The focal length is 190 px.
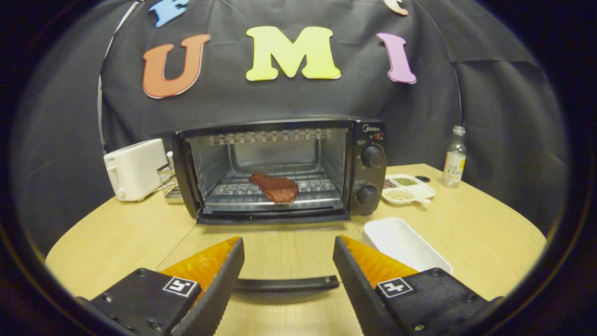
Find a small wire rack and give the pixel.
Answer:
(168, 182)

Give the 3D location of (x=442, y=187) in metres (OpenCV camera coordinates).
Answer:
(0.403, 0.060, 0.418)

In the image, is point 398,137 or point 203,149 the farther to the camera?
point 398,137

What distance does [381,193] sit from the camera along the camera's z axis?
0.983 feet

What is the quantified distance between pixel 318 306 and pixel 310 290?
0.089ft

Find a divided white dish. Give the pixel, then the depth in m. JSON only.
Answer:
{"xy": [409, 188], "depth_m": 0.404}

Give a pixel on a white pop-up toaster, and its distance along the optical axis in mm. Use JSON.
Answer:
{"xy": [135, 168], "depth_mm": 369}

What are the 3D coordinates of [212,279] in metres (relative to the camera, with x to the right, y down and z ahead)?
(-0.046, 0.070, 0.079)

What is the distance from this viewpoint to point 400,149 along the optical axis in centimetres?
72.0

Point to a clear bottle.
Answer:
(455, 157)

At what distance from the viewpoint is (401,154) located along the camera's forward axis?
725 millimetres

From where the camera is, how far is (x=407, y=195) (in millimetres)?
372

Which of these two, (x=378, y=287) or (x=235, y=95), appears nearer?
(x=378, y=287)

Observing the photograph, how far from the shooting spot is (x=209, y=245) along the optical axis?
256 millimetres

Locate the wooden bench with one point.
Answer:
(106, 239)

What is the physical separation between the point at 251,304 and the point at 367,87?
2.550 ft

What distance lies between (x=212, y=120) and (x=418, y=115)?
833 millimetres

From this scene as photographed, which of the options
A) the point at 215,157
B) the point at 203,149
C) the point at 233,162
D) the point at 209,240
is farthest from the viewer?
the point at 233,162

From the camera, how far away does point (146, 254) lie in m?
0.209

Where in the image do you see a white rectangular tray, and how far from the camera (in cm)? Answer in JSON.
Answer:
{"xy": [403, 242], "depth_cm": 22.6}

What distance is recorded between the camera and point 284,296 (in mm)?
173

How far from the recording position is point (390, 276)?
79 millimetres

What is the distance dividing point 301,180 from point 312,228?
0.127m
